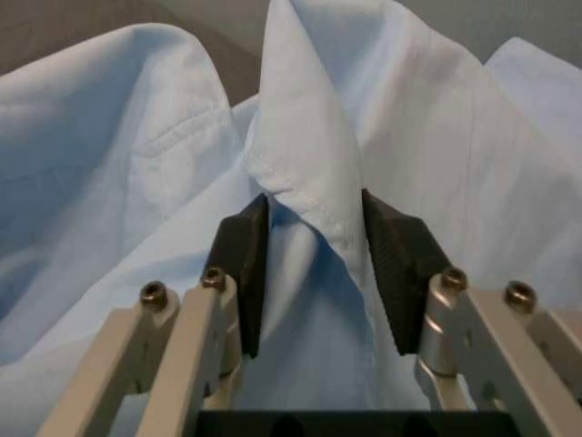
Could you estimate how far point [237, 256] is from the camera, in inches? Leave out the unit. 3.9
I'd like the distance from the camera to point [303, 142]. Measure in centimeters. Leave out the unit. 13.4
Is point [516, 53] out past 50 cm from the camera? Nope.
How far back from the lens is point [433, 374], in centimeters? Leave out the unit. 9.1
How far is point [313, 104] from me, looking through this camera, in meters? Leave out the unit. 0.140
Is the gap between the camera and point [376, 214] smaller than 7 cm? Nope.
